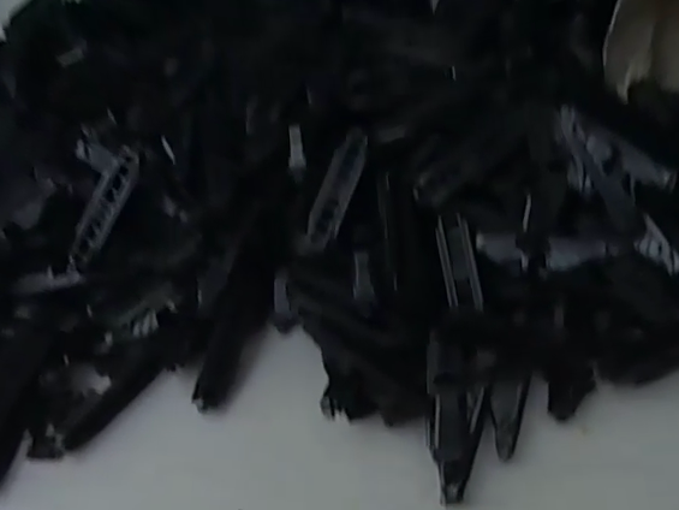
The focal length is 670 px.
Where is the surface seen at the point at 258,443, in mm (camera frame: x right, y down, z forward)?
(-45, 106, 380)

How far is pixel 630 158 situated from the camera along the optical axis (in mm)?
389

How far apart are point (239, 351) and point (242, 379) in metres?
0.02

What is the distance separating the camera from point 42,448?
382 mm

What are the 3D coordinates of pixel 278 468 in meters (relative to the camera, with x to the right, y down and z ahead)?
(-0.034, 0.118, 0.371)

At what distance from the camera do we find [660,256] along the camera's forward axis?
0.38 meters

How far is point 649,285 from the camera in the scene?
38.6 cm

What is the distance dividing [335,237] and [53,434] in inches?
7.62

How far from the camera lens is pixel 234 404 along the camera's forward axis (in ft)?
1.30

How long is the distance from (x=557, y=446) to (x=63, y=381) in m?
0.28

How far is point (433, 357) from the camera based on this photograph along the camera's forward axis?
1.225ft

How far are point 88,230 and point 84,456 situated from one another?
0.13 meters

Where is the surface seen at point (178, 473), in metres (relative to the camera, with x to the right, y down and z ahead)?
(-0.089, 0.120, 0.373)

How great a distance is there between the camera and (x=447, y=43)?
442mm

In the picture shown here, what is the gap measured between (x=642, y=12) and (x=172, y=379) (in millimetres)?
371

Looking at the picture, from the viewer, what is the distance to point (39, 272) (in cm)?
40.3

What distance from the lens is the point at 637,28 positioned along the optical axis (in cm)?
42.5

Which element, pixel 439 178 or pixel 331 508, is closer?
pixel 331 508

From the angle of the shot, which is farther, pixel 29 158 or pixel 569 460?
pixel 29 158

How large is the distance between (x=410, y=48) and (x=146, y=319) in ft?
0.79
